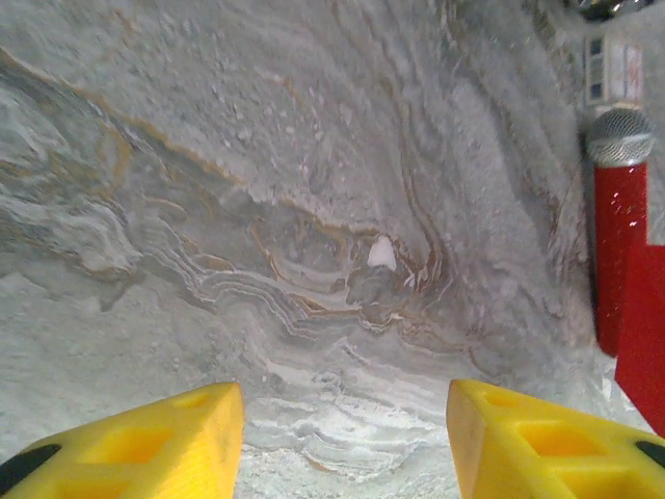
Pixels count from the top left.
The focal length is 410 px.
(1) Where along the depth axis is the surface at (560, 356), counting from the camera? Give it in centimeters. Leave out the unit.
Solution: 36.1
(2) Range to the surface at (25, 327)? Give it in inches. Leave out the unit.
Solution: 5.1
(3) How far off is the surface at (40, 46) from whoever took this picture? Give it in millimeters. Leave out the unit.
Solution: 129
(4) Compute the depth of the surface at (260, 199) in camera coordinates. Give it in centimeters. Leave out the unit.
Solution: 17.8
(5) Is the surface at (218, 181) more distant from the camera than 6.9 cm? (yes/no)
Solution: yes
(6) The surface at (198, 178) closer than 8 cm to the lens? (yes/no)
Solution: no
